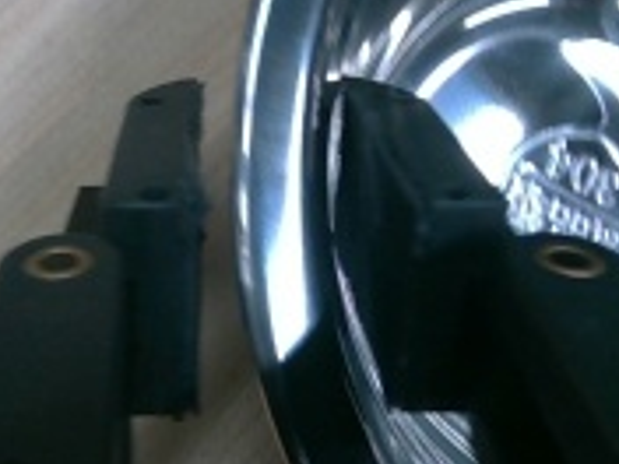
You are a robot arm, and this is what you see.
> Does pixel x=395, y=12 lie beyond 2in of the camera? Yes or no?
Yes
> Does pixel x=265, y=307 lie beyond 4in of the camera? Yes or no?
No
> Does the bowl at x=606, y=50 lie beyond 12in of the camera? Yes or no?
No
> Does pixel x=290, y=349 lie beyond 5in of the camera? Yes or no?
No
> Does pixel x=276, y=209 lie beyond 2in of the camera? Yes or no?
Yes
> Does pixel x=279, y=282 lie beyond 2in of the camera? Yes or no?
Yes
